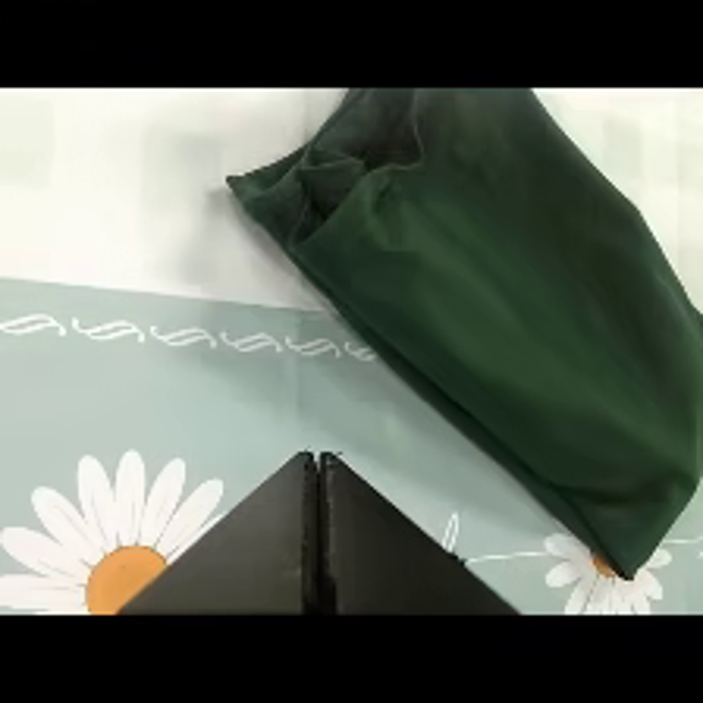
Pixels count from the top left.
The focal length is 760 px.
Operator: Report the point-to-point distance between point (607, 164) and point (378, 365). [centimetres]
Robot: 22.8 centimetres
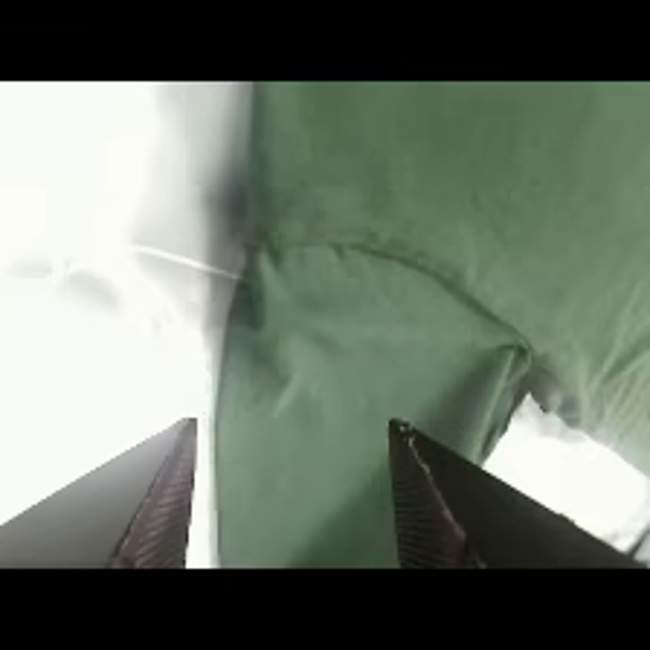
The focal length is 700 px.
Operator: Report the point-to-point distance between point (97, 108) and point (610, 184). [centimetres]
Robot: 22.8 centimetres
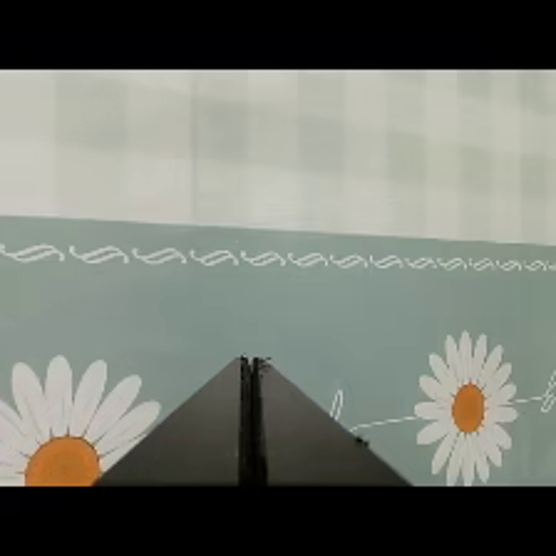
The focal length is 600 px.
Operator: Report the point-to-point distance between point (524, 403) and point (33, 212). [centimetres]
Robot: 41.6 centimetres
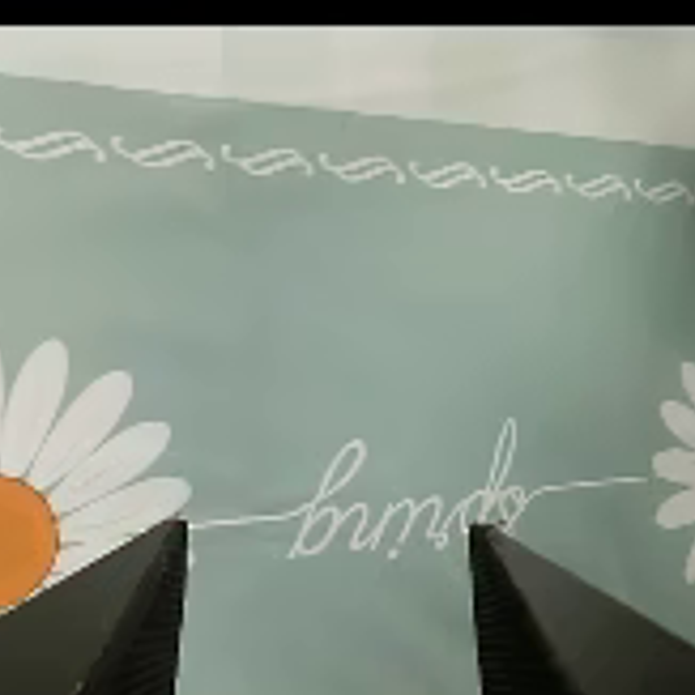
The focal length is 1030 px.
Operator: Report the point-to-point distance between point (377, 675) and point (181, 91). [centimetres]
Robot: 20.0 centimetres
